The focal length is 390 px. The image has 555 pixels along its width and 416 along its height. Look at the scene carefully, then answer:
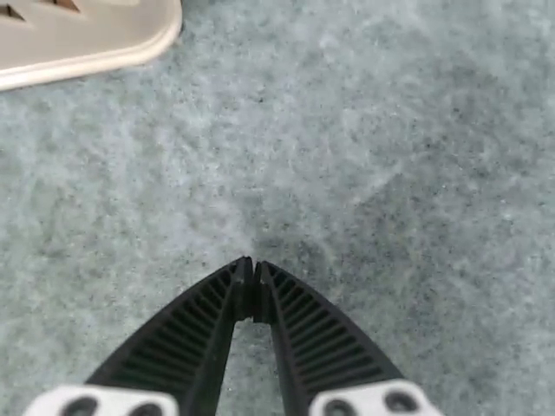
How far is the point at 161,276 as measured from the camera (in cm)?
15.1

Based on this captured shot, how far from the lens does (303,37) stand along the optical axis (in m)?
0.162

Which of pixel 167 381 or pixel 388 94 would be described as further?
pixel 388 94

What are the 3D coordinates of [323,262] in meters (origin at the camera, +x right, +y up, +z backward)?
(0.015, -0.021, -0.153)

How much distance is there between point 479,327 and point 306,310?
0.271 ft

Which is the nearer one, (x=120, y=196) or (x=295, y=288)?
(x=295, y=288)

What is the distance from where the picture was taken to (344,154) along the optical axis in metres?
0.158

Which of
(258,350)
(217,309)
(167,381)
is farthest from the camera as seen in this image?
(258,350)

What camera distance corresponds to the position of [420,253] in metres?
0.154

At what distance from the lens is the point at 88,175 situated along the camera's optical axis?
0.506 ft

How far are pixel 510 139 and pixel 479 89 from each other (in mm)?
24

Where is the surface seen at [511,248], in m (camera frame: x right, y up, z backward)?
(0.089, -0.016, -0.155)

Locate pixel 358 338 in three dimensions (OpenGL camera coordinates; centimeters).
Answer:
(1.8, -3.2, -9.6)

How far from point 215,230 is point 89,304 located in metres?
0.054

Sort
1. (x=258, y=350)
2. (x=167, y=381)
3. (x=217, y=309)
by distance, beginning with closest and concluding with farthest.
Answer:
(x=167, y=381), (x=217, y=309), (x=258, y=350)

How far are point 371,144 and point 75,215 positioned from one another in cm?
12.0

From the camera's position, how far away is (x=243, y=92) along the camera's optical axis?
0.522 ft

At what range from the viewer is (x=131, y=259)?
0.496ft

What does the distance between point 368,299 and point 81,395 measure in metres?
0.106

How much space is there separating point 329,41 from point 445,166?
0.230 ft

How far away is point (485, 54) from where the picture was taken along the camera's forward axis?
6.42 inches

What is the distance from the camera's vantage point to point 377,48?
163 millimetres

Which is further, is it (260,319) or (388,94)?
(388,94)
